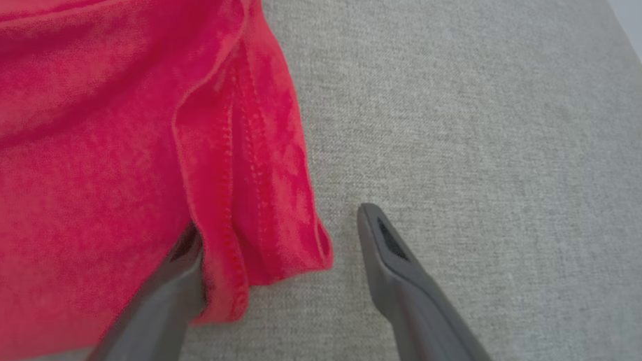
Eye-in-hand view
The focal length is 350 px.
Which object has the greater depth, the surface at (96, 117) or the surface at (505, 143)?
surface at (505, 143)
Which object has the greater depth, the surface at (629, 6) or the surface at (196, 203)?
surface at (629, 6)
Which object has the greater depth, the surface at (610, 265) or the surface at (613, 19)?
surface at (613, 19)
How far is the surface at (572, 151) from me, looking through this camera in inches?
6.4
